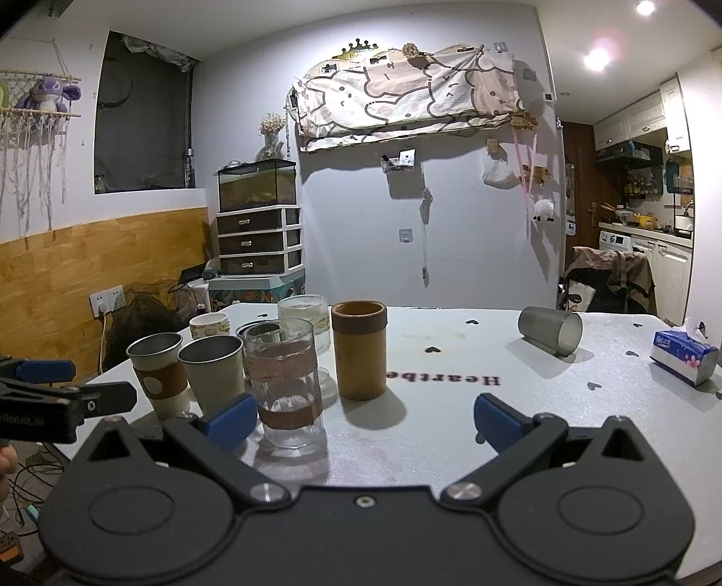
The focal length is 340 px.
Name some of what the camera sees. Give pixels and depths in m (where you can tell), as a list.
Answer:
- brown bamboo cup [358, 350]: 0.418 m
- tissue box [682, 356]

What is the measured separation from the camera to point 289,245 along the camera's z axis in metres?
1.350

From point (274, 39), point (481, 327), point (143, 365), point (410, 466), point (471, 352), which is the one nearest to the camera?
point (410, 466)

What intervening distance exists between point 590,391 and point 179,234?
5.358 ft

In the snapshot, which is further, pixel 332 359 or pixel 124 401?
pixel 332 359

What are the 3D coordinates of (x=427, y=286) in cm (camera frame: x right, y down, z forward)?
(24.8, -11.3, 140.1)

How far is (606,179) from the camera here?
2.579m

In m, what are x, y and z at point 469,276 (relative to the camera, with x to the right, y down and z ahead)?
(0.416, -0.151, 1.339)

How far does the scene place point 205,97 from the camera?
1.366 meters

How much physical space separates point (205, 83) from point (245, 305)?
1393 millimetres

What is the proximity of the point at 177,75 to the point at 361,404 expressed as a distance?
189.2cm

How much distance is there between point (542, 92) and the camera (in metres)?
1.008

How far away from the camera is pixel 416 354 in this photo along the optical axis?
56.5cm

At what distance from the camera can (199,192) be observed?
149.0cm

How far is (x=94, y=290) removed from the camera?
0.938 meters

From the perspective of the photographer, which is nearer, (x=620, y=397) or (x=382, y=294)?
(x=620, y=397)

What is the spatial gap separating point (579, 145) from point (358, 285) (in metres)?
2.871

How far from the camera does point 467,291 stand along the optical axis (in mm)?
1358
